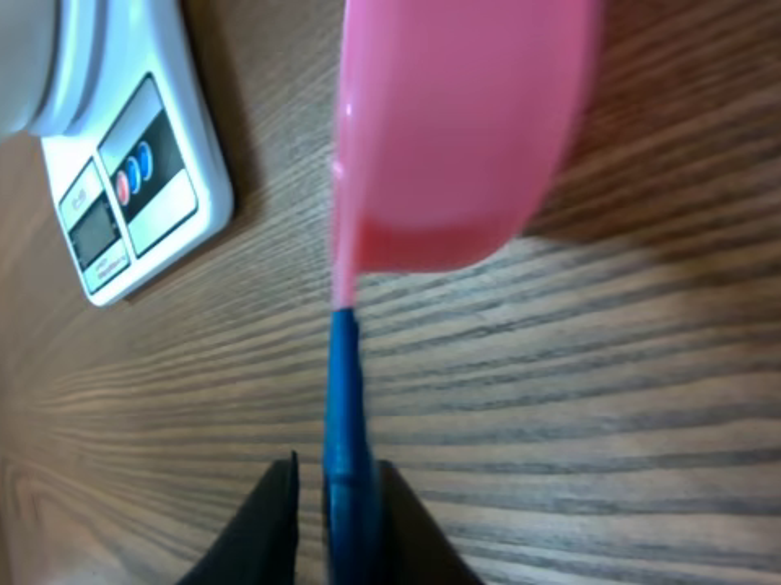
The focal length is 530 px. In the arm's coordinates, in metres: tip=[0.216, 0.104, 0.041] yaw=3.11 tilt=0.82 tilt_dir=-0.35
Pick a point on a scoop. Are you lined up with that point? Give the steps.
Scoop: at (464, 72)
Where the gripper would land if it went straight down: (492, 400)
Error right in the picture ~ 0.007 m (measured in the arm's xy plane; from this camera angle, the point appears left of the landing spot)
Error up in the picture ~ 0.073 m
Picture right, in the arm's axes = (cos(yaw), sin(yaw)) = (cos(3.11), sin(3.11)) = (-1.000, 0.032)
Picture up, in the arm's axes = (-sin(yaw), cos(yaw)) = (-0.032, -1.000)
Move = error right * picture right + error up * picture up = 0.007 * (-1.000, 0.032) + 0.073 * (-0.032, -1.000) = (-0.009, -0.073) m
Target = tip + move = (0.216, 0.104) + (-0.009, -0.073) = (0.207, 0.031) m
Distance to move = sqrt((-0.009)**2 + (-0.073)**2) = 0.074 m
Lined up (within 0.02 m)? 0.074 >= 0.02, so no
